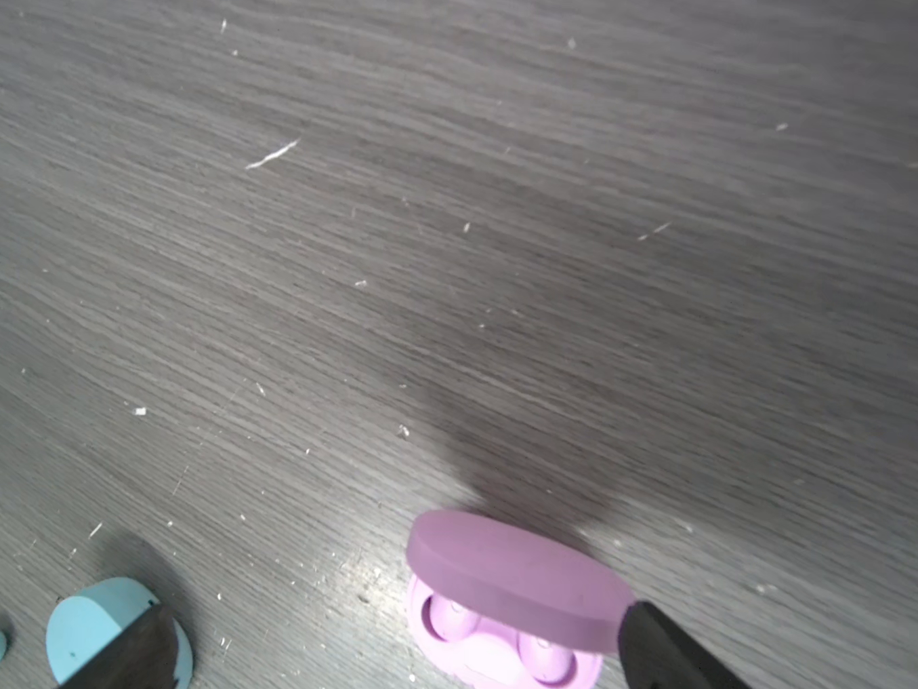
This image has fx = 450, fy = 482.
(1) If the gripper's fingertips can travel only 0.03 meters, is the tiny pale pink plastic earbud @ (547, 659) within reach? Return a boolean.
Solution: false
(2) Looking across the image horizontally, which side of the gripper fingers is the pink oval plastic charging case @ (515, 605) on?
Solution: right
